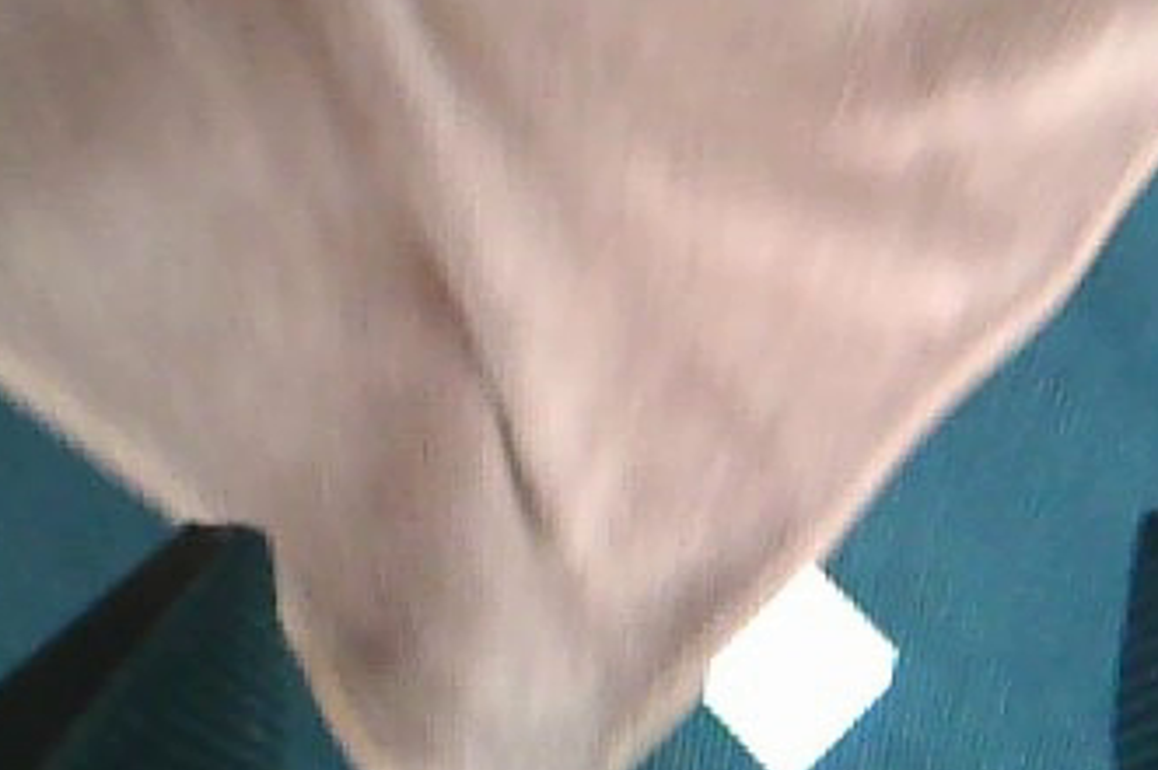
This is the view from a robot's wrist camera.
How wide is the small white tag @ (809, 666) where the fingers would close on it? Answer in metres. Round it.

0.03 metres

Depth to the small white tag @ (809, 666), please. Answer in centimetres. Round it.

31 centimetres

